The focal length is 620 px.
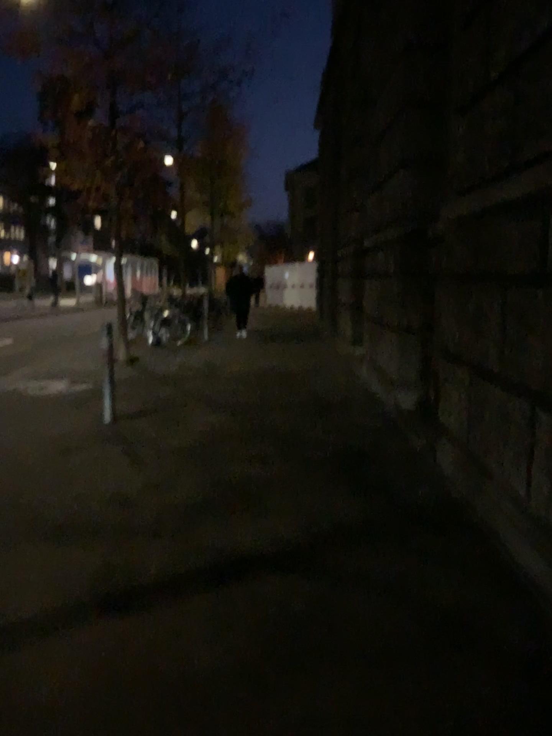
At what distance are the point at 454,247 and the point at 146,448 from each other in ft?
8.82

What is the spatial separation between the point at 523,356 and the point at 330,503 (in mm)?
1385

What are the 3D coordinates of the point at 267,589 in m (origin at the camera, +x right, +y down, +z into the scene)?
(-0.03, 0.97, 2.62)

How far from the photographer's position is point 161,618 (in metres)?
2.40

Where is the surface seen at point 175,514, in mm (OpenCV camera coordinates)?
(-552, 859, 3424)

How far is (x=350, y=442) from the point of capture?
191 inches

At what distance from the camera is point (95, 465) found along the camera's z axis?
4.35 meters

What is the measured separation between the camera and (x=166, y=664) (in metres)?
2.11

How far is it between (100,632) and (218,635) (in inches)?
17.4

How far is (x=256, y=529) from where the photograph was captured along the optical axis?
10.6ft

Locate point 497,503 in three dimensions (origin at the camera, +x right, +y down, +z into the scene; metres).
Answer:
(1.12, 0.72, 3.12)

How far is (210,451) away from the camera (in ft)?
15.3

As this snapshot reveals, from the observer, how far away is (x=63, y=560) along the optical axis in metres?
2.91

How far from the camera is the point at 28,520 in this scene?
3.41 m

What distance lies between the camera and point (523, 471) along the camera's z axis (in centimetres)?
286
